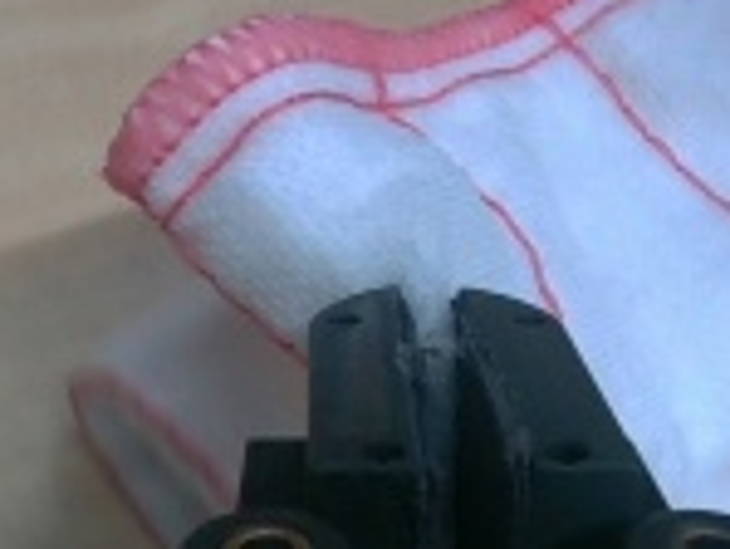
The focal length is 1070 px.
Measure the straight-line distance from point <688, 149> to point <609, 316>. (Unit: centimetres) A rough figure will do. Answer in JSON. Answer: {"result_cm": 3}
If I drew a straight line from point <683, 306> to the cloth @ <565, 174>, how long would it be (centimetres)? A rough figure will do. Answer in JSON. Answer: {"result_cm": 2}
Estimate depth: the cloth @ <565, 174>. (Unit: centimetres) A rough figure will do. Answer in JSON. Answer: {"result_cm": 13}
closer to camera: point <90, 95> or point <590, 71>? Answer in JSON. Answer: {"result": "point <590, 71>"}
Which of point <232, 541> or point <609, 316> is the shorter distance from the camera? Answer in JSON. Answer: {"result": "point <232, 541>"}
